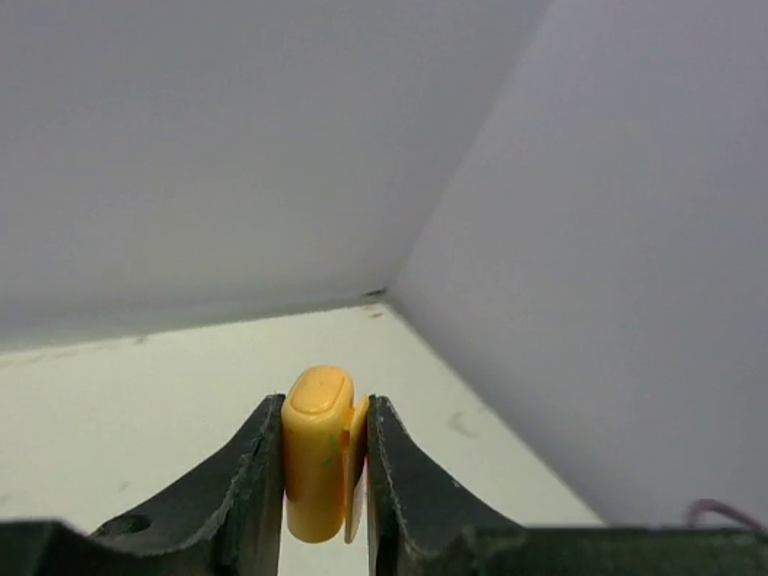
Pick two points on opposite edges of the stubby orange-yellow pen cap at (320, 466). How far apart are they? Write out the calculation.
Physical size ≈ 4.5 cm
Edges: (315, 543), (329, 364)
Size in the image = √((329 − 315)² + (543 − 364)²) = 180 px
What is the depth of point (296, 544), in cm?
52.5
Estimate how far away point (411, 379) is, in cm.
82.7
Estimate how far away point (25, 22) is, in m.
0.42
